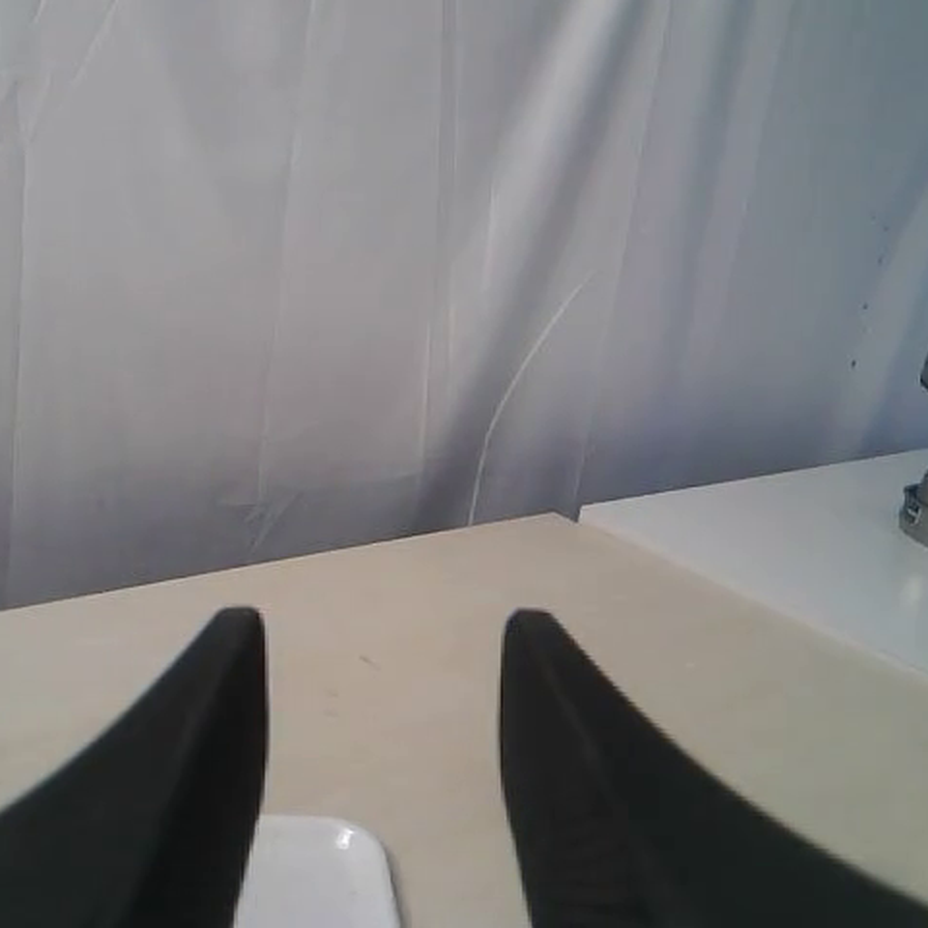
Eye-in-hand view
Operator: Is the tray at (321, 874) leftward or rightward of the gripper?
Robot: My answer: left.
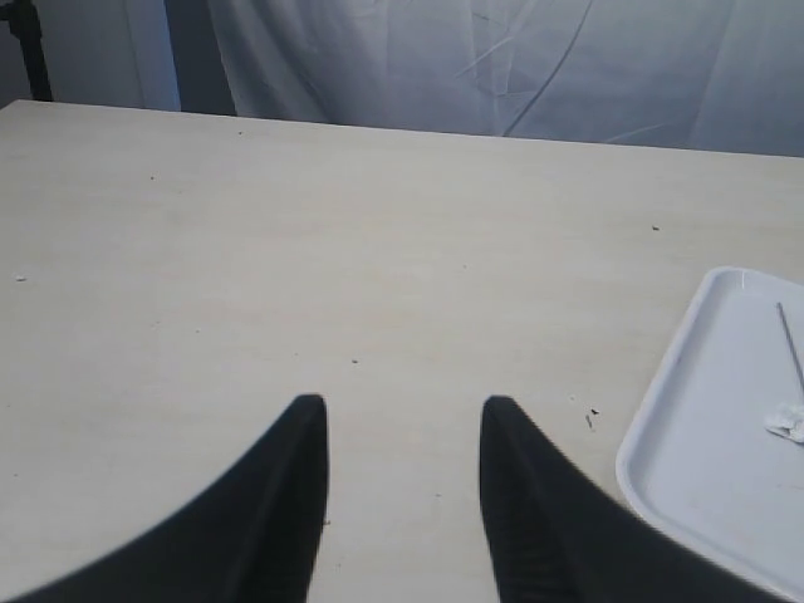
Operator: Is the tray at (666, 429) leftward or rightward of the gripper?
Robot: My answer: right.
